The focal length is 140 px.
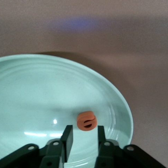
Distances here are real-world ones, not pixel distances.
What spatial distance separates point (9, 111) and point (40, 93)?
0.154 ft

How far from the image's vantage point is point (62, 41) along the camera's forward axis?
5.20 inches

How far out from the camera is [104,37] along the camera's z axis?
12.9 cm

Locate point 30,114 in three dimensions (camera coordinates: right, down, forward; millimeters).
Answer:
(-66, 37, 171)

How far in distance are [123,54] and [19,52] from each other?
0.344 feet

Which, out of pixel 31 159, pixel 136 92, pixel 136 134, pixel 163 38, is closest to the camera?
pixel 31 159

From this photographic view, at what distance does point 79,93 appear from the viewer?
15.5 cm

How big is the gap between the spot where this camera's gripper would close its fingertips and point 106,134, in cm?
3.4

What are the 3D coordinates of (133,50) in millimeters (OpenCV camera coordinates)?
(51, -35, 134)

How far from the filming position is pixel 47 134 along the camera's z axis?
0.187m

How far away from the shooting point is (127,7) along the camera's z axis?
0.383 ft

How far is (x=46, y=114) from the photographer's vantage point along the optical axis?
17.1 cm

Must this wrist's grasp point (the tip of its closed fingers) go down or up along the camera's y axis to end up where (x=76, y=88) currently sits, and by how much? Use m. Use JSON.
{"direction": "up", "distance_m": 0.056}

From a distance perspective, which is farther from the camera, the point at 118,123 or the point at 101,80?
the point at 118,123

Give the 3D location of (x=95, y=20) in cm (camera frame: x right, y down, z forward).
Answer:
(1.0, -5.8, 12.3)

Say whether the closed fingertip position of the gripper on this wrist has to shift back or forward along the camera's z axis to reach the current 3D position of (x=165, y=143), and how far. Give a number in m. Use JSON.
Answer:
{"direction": "forward", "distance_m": 0.037}

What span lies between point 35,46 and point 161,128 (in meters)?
0.195

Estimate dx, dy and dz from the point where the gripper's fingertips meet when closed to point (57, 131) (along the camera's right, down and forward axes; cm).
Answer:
(-3.8, 0.4, 2.1)

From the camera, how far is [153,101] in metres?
0.164

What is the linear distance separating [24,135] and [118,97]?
0.139m

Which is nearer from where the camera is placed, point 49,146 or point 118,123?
point 49,146

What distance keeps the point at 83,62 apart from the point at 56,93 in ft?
0.155

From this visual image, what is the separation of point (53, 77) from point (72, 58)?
0.096 ft

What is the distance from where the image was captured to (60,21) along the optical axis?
0.407ft

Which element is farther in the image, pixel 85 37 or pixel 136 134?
pixel 136 134

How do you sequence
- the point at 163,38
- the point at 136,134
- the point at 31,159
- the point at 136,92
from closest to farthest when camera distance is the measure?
the point at 31,159
the point at 163,38
the point at 136,92
the point at 136,134

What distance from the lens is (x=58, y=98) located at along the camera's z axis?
0.521 ft
